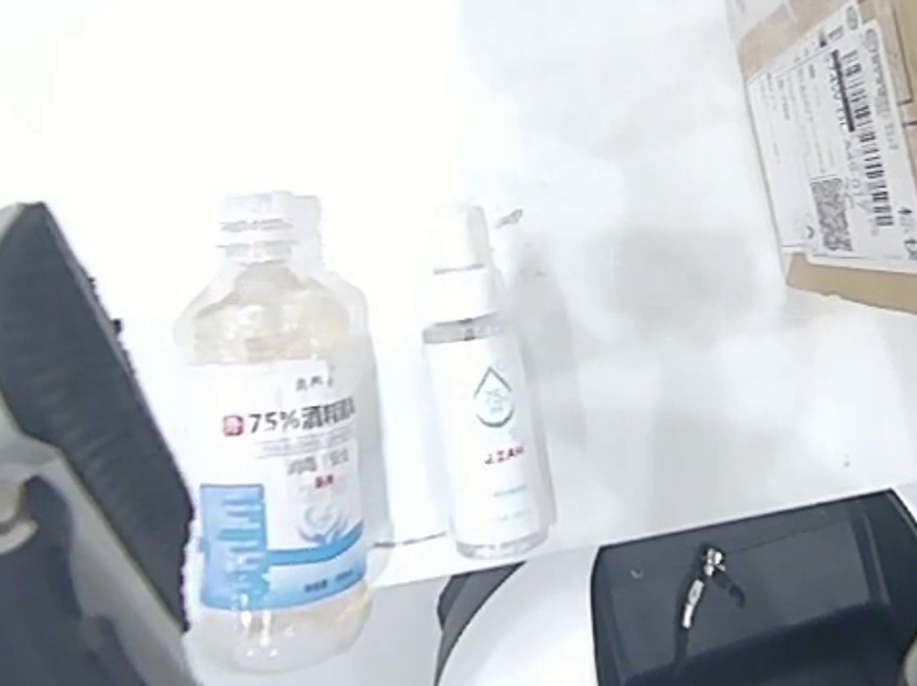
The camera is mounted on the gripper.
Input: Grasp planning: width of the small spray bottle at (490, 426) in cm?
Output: 3.9 cm
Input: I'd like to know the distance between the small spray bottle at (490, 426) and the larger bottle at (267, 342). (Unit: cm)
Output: 9.1 cm
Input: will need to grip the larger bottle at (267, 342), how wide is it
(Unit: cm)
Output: 6.3 cm
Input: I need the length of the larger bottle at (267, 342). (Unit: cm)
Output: 17.9 cm
